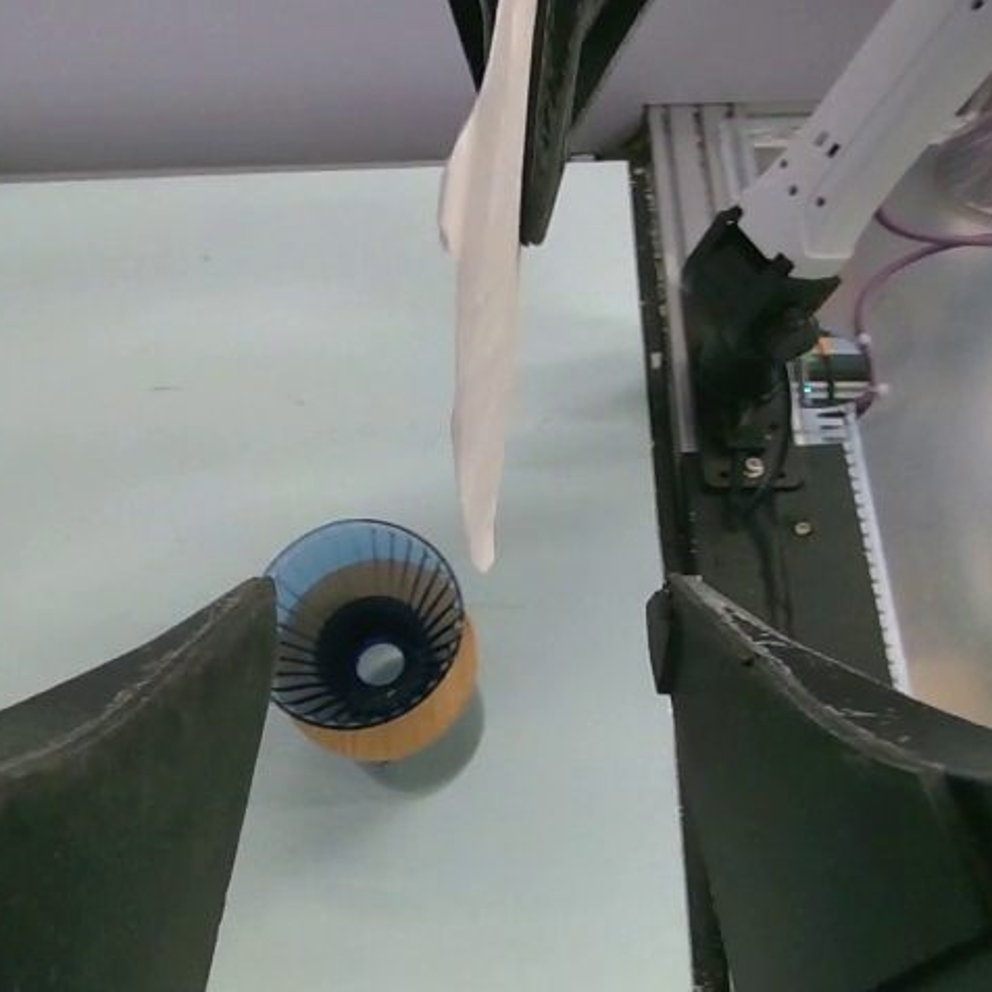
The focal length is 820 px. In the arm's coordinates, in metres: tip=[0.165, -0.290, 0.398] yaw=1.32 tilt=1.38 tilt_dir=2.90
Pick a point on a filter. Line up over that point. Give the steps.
Filter: pixel (376, 659)
Going straight down, the gripper lands at: (527, 835)
Offset right in the image ≈ -0.073 m
Offset up in the image ≈ 0.074 m
Image right, in the arm's axes = (cos(yaw), sin(yaw)) = (cos(1.32), sin(1.32)) = (0.248, 0.969)
Image up, in the arm's axes = (-sin(yaw), cos(yaw)) = (-0.969, 0.248)
Move = offset right * image right + offset up * image up = -0.073 * (0.248, 0.969) + 0.074 * (-0.969, 0.248) = (-0.090, -0.052) m
New position = tip + move = (0.165, -0.290) + (-0.090, -0.052) = (0.075, -0.342) m
Distance to move = sqrt((-0.090)^2 + (-0.052)^2) = 0.104 m
Lined up before the move (within 0.02 m)? 0.104 >= 0.02, so no
